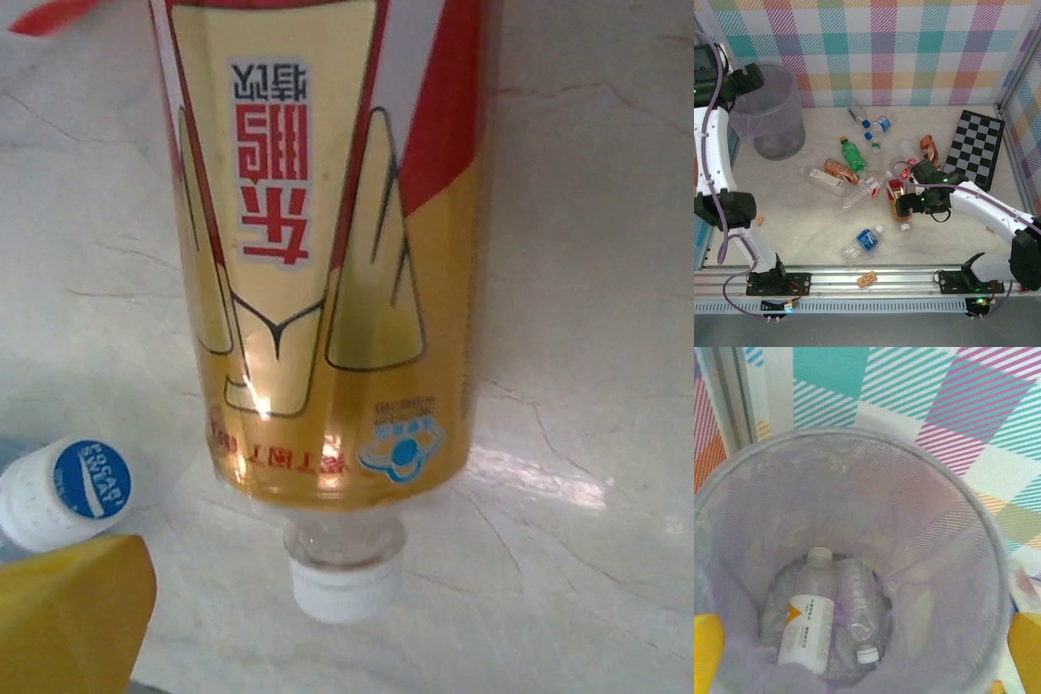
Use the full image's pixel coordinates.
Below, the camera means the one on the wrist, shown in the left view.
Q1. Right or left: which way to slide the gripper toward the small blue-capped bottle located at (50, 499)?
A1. Left

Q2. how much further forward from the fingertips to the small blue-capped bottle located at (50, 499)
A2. 2.0 in

